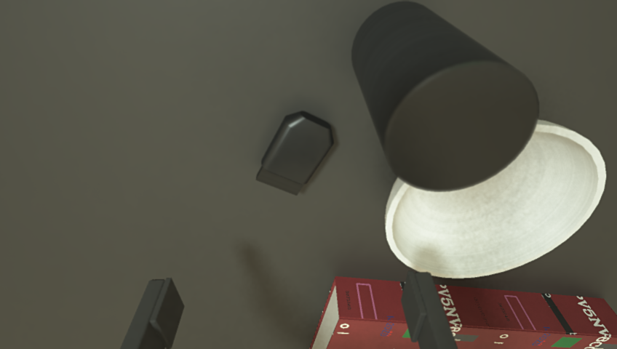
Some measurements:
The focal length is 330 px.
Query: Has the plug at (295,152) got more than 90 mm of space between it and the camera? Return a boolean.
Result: True
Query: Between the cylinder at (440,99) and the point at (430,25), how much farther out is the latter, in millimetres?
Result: About 21 mm
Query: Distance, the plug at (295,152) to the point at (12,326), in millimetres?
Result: About 292 mm
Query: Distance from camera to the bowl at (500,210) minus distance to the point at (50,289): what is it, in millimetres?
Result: About -49 mm
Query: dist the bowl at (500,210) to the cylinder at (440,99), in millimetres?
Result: About 142 mm
